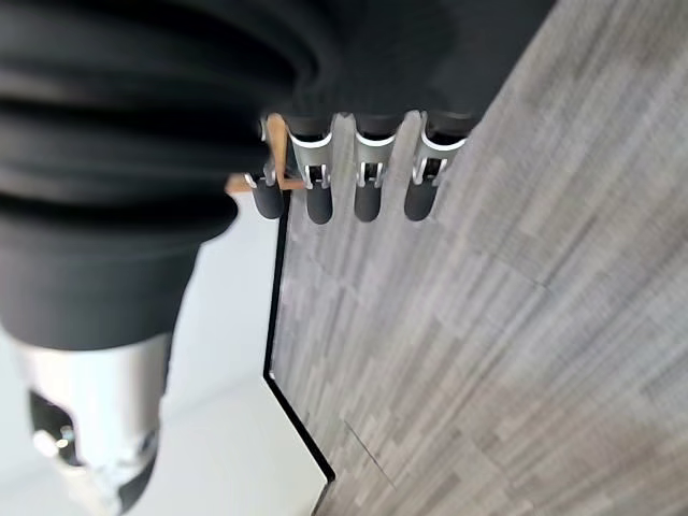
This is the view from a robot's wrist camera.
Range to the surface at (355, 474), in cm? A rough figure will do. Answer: 115 cm
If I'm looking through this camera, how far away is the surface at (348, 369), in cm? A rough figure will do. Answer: 106 cm
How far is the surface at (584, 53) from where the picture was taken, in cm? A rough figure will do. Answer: 48 cm
